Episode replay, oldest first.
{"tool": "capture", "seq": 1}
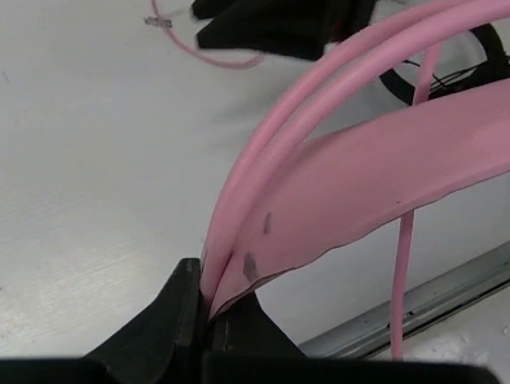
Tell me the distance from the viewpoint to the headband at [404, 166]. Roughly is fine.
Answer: ~4 inches.
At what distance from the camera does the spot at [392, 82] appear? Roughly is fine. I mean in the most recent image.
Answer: ~23 inches.
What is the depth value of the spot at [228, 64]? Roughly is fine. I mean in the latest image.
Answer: ~23 inches.
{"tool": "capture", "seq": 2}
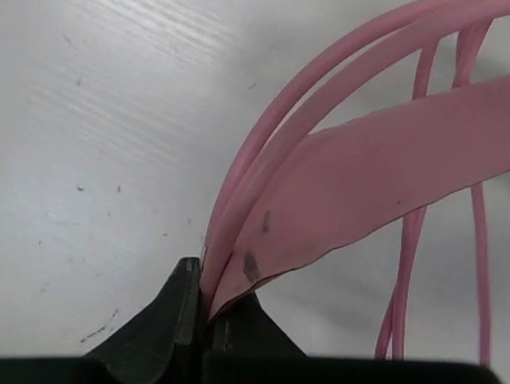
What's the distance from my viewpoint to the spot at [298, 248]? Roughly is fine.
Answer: ~4 inches.
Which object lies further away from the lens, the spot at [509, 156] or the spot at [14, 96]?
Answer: The spot at [14, 96].
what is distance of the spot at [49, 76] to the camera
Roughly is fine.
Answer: ~12 inches.
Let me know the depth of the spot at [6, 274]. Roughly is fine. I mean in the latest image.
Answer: ~14 inches.
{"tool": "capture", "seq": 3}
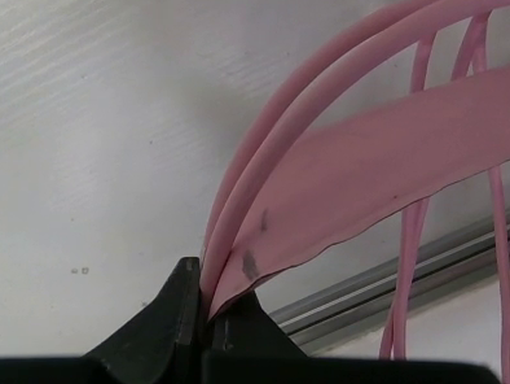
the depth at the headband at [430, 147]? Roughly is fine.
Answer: ~4 inches.
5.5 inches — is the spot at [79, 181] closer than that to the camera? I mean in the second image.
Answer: No.
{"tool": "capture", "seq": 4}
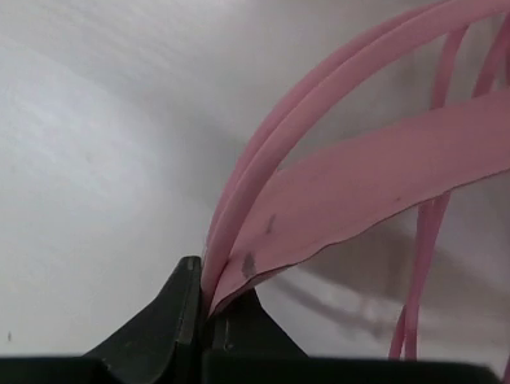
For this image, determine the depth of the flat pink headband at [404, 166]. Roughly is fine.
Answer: ~4 inches.
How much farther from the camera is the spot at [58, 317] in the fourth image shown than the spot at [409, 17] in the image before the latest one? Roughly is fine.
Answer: 4 inches.
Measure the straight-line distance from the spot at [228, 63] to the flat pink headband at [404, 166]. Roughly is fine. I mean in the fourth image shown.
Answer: ~3 inches.
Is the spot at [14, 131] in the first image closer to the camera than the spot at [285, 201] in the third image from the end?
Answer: No.
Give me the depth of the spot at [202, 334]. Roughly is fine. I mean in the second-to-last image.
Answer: ~4 inches.
